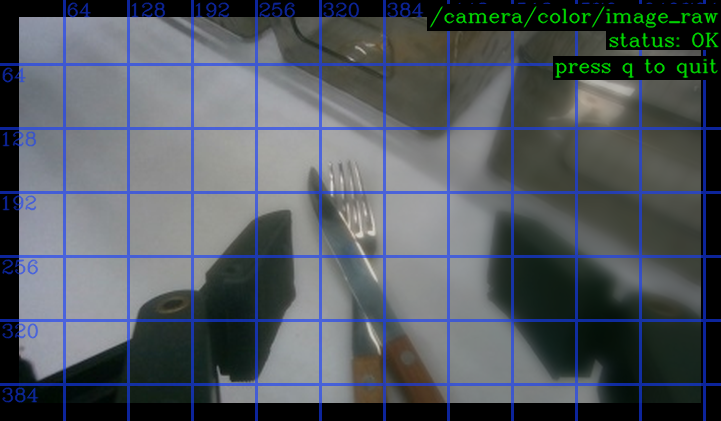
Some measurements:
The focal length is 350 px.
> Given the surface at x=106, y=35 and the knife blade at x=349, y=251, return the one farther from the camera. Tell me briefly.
That's the surface at x=106, y=35.
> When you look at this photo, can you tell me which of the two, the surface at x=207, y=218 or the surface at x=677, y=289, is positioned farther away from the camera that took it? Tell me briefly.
The more distant is the surface at x=207, y=218.
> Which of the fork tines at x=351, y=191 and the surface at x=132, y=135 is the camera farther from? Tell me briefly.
The surface at x=132, y=135, it's more distant.
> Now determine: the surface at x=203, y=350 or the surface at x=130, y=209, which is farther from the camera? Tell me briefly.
It's the surface at x=130, y=209.
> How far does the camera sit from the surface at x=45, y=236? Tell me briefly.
About 8.5 inches from the camera.
